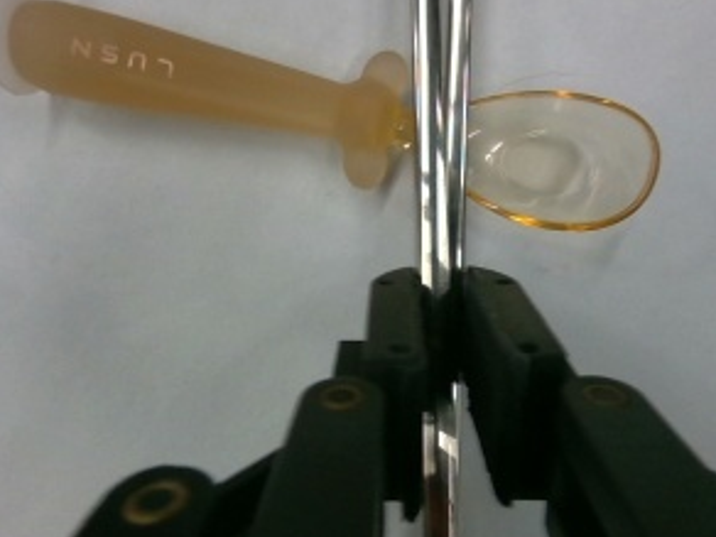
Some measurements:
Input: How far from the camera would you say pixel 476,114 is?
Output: 11.2 centimetres
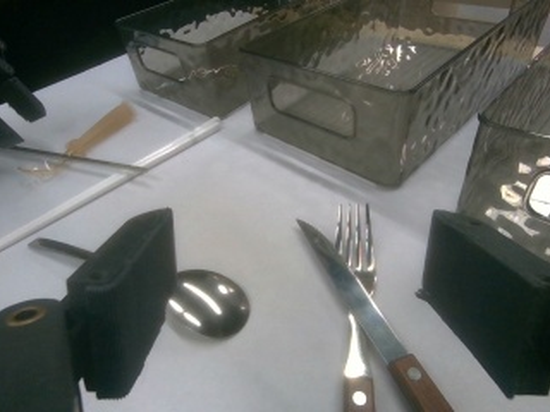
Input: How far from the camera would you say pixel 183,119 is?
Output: 38.3 centimetres
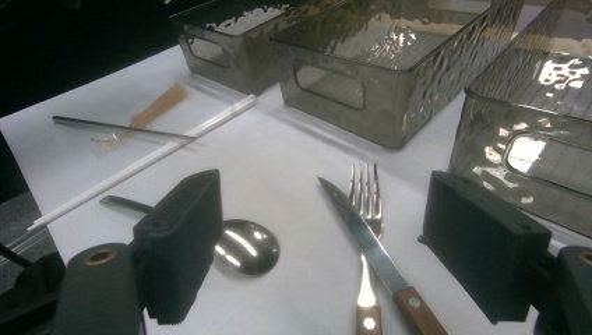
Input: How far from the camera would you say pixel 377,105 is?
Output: 24.6 centimetres
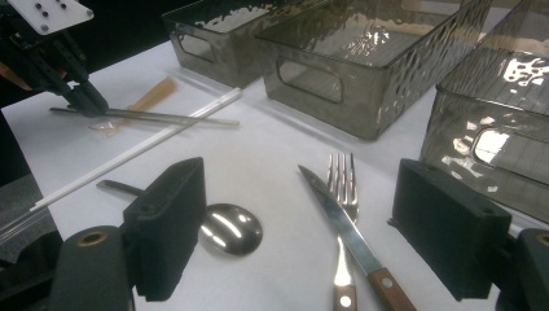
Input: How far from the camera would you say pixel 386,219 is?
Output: 20.7 centimetres
